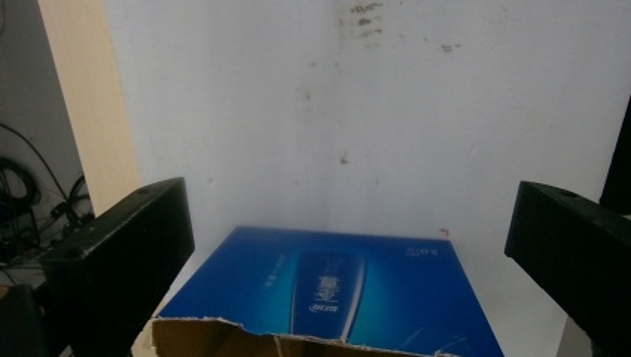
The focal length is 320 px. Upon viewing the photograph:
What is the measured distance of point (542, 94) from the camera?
0.298 meters

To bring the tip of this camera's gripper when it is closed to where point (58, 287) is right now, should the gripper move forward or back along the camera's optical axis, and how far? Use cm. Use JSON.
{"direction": "back", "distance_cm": 5.4}

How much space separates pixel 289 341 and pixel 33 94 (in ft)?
4.508

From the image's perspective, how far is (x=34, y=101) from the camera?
112.7 centimetres

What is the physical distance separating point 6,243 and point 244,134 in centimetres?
141.8

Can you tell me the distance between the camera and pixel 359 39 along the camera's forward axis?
0.999 ft

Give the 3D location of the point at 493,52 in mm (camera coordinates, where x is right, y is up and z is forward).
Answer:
(162, 115, 293)

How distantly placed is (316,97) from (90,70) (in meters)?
0.269

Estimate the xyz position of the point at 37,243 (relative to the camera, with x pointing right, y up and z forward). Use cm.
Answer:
(-114.5, -26.5, 131.9)

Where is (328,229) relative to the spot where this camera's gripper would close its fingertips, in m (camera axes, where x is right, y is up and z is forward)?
(0.005, -0.051, 0.260)

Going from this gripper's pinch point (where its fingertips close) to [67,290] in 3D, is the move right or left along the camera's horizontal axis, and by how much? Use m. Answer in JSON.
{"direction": "left", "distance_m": 0.056}

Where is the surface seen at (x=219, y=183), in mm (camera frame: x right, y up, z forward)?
(-112, -6, 375)

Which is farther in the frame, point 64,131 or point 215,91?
point 64,131

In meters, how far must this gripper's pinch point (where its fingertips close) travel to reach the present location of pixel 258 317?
0.168

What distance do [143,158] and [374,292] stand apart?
29.9cm

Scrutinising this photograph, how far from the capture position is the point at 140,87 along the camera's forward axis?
350 millimetres

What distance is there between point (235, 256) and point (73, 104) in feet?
0.920

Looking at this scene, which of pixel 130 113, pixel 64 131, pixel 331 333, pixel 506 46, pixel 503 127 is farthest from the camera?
pixel 64 131

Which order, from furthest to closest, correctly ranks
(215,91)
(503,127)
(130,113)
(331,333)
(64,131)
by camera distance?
(64,131) > (130,113) > (215,91) > (503,127) > (331,333)

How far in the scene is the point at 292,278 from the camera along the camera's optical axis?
0.939ft

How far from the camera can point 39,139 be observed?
1.172 metres

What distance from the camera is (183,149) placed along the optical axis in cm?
36.7

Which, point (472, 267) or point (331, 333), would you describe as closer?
point (331, 333)

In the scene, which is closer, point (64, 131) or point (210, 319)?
point (210, 319)

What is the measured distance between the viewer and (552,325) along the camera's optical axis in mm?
373

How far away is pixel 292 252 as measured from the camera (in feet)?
1.084
